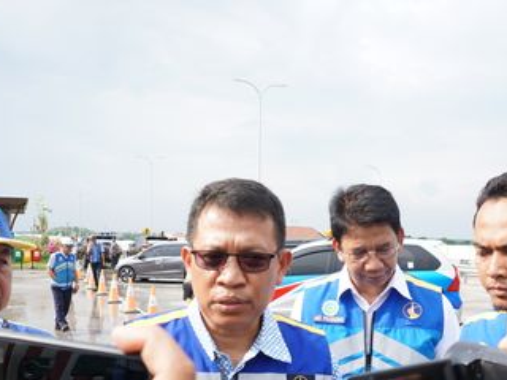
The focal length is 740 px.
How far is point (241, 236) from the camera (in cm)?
124.9
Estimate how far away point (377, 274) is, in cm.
177.2
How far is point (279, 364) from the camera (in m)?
1.275
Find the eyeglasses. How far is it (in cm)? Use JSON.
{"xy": [241, 260], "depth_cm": 124.9}
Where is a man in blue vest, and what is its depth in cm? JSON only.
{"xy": [376, 298], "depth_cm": 178.5}
